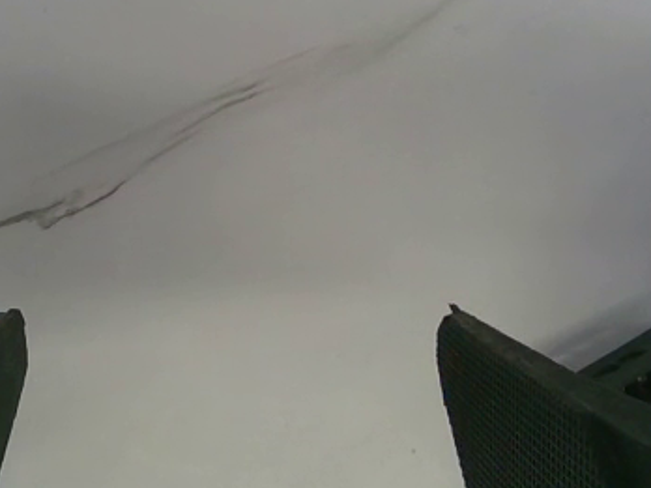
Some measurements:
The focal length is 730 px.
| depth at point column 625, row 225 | 32.6 cm |
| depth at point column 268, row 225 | 26.0 cm |
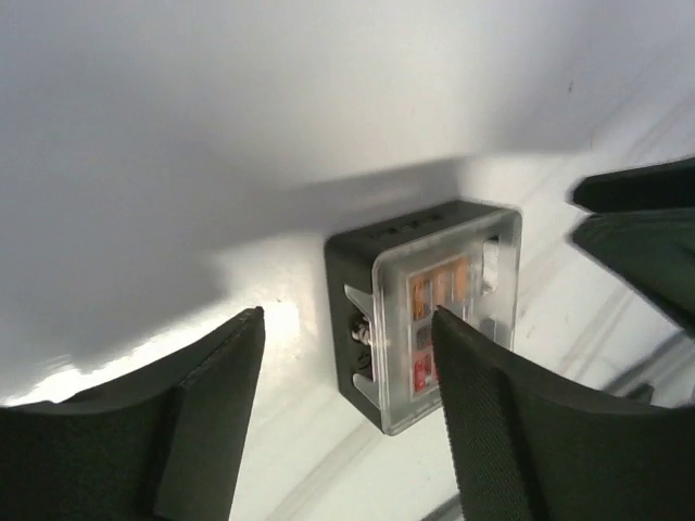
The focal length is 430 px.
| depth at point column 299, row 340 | 18.2 cm |
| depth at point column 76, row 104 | 11.6 cm |
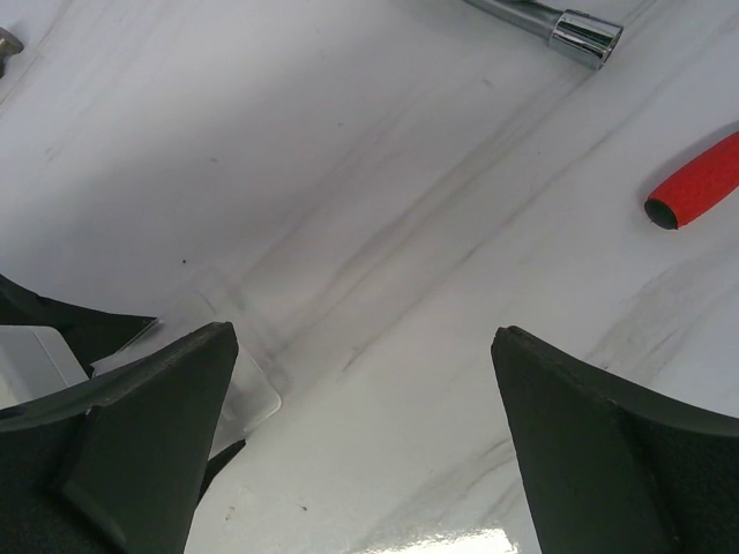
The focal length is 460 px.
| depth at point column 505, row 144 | 25.2 cm |
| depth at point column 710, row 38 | 23.0 cm |
